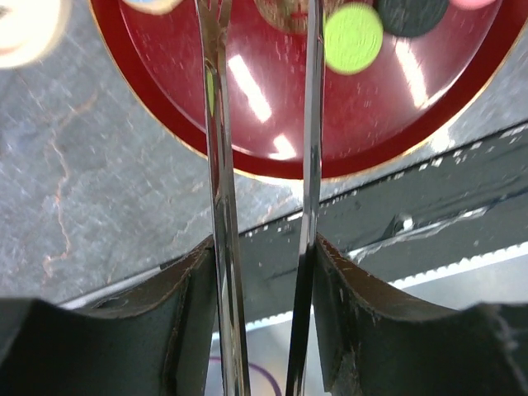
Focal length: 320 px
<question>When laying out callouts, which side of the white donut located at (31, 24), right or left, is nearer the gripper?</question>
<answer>Right.</answer>
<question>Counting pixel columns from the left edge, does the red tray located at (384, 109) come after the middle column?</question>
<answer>Yes.</answer>
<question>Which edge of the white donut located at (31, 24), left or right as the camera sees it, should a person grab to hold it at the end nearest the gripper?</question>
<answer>Right.</answer>
